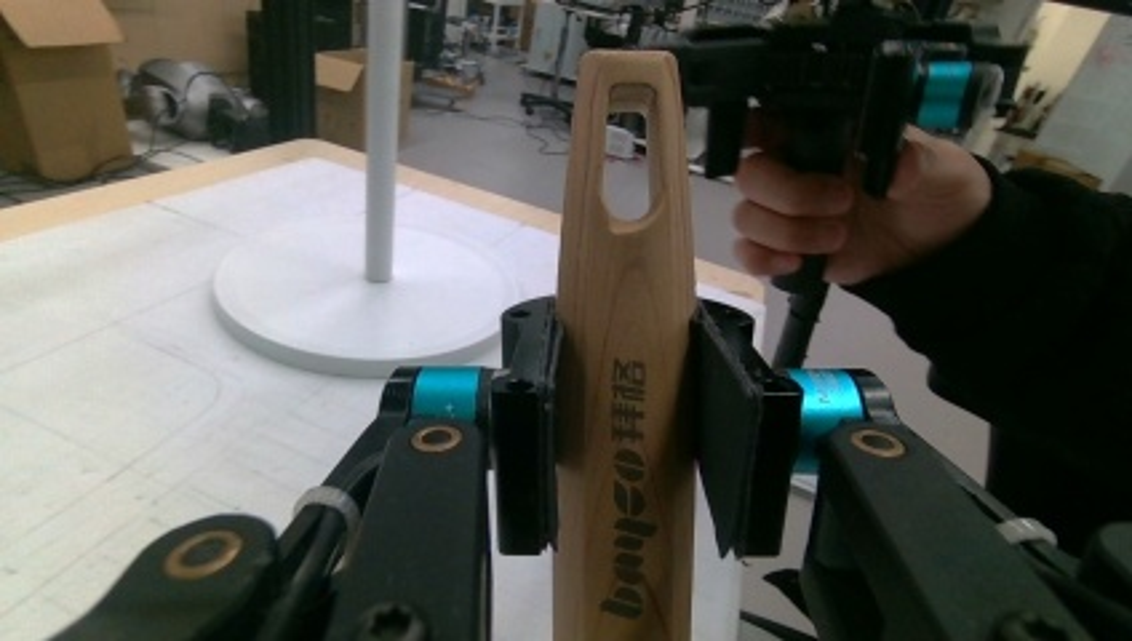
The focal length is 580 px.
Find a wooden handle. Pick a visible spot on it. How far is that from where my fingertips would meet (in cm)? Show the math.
Where the fingertips would meet: at (615, 358), depth ≈ 11.4 cm
Wooden handle: at (626, 279), depth ≈ 8.2 cm
Ahead = object depth - fingertip depth = 8.2 - 11.4 = -3.2 cm
Right of the fingertips ≈ -0.1 cm
Down from the fingertips ≈ -1.3 cm
Straight-line distance = √(ahead² + right² + down²) = √((-3.2)² + (-0.1)² + (-1.3)²) = 3.5 cm
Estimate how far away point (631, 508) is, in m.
0.084
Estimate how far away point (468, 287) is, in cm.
43.4
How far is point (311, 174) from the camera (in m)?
0.590
